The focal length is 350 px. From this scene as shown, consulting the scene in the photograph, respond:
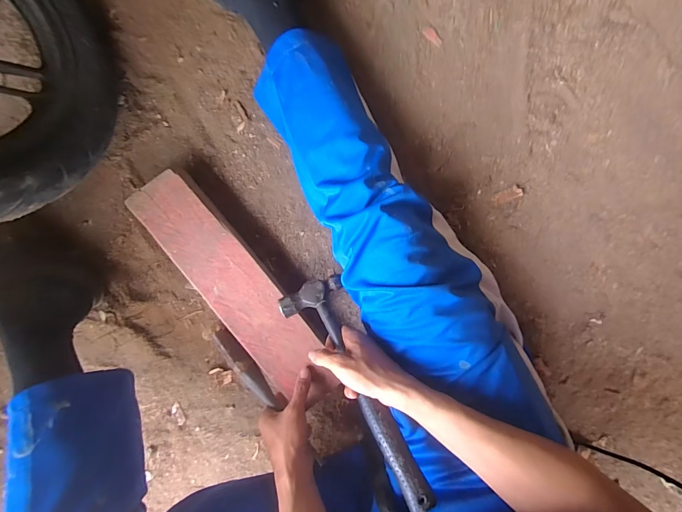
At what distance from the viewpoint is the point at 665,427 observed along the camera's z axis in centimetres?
50.9

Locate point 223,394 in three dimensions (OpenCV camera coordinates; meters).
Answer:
(-0.202, 0.239, 0.605)

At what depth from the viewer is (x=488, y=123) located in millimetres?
519

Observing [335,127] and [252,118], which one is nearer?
[335,127]

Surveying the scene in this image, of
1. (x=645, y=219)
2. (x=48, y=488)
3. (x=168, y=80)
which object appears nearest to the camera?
(x=48, y=488)

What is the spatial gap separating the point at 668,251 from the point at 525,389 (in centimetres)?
30.9

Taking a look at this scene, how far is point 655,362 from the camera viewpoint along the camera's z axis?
50.4 cm

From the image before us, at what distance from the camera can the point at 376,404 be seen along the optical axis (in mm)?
429

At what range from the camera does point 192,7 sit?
555 millimetres

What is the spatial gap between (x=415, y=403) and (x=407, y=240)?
0.609ft

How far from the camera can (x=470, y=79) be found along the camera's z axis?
518 millimetres

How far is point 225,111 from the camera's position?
1.852ft

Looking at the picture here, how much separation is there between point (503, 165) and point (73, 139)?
60.6 cm

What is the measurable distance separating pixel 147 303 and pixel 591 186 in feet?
2.40

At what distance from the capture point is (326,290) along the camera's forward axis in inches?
19.98

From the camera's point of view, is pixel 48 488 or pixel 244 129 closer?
pixel 48 488

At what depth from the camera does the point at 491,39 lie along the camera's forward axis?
508 millimetres

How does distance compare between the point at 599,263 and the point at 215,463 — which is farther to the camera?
the point at 215,463

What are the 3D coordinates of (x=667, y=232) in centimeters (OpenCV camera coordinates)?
(47.5, -3.4, 49.9)

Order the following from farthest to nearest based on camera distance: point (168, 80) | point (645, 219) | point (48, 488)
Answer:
point (168, 80) → point (645, 219) → point (48, 488)

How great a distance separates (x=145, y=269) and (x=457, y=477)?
0.56 meters

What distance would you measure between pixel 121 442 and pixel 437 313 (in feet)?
1.51

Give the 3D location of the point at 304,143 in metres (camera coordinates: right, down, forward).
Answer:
(-0.049, -0.151, 0.471)
